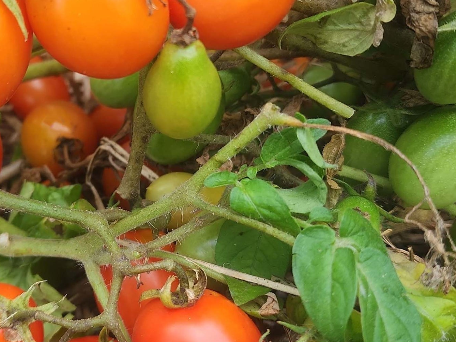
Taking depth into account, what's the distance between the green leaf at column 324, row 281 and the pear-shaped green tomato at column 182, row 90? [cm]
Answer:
8 centimeters
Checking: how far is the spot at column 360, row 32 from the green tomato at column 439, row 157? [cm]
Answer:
5 centimeters
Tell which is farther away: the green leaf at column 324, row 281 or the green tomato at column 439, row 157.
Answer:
the green tomato
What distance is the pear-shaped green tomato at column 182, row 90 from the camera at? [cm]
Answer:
28 centimeters
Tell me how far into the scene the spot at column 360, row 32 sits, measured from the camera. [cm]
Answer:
30 centimeters
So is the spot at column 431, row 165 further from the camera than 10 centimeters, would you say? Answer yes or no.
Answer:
yes
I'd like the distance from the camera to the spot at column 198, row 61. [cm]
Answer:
28 centimeters
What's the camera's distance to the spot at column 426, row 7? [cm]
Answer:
29 centimeters
